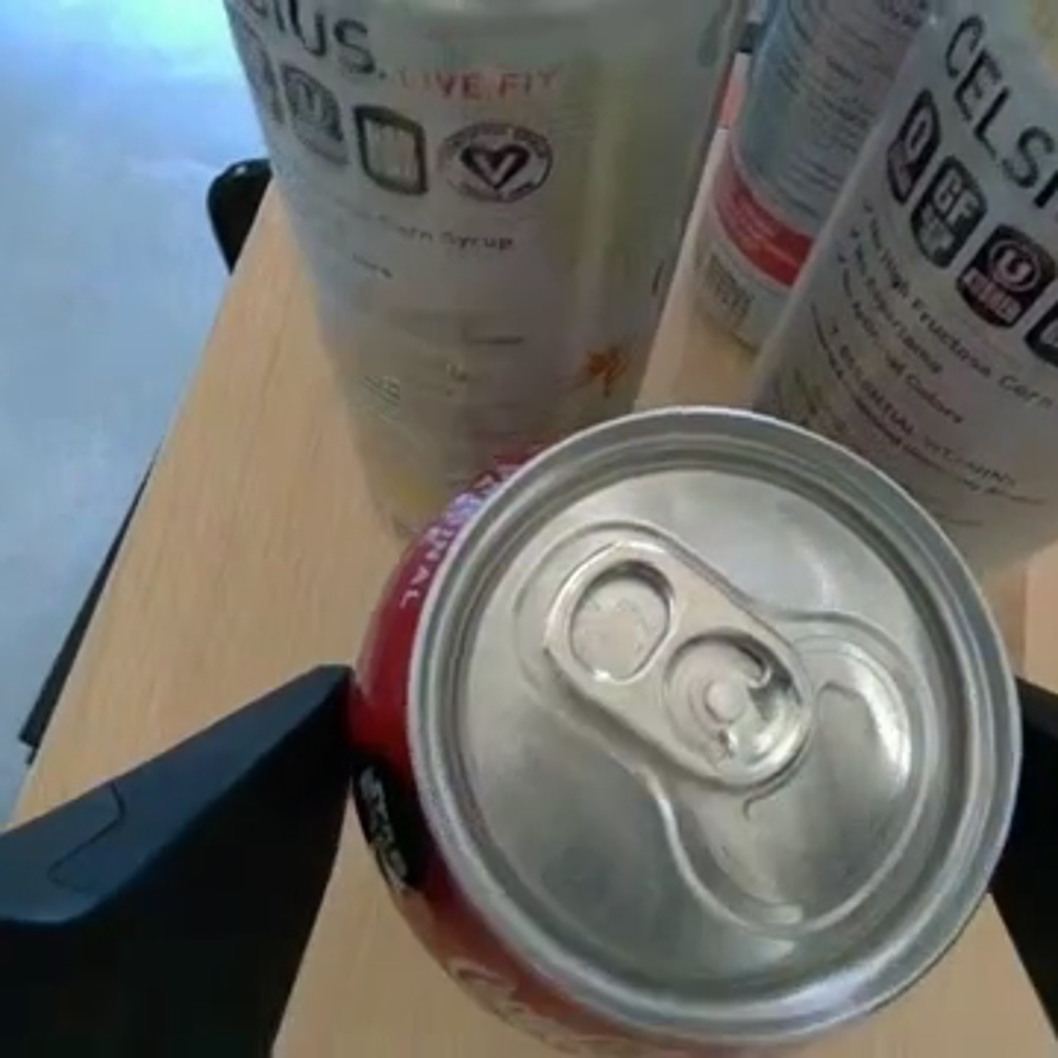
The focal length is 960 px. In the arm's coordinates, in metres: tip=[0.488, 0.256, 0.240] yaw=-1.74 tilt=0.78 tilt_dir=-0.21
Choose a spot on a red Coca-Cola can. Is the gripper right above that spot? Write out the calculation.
Red Coca-Cola can: pixel (674, 736)
Going straight down, the gripper lands at: (637, 705)
Gap right in the image ~ -0.001 m
Gap up in the image ~ -0.011 m
Image right, in the arm's axes = (cos(yaw), sin(yaw)) = (cos(-1.74), sin(-1.74)) = (-0.168, -0.986)
Image up, in the arm's axes = (-sin(yaw), cos(yaw)) = (0.986, -0.168)
Move = gap right * image right + gap up * image up = -0.001 * (-0.168, -0.986) + (-0.011) * (0.986, -0.168) = (-0.011, 0.003) m
Target = tip + move = (0.488, 0.256) + (-0.011, 0.003) = (0.477, 0.259) m
Length of the move = sqrt((-0.011)**2 + 0.003**2) = 0.011 m
Lined up (within 0.02 m)? 0.011 < 0.02, so yes
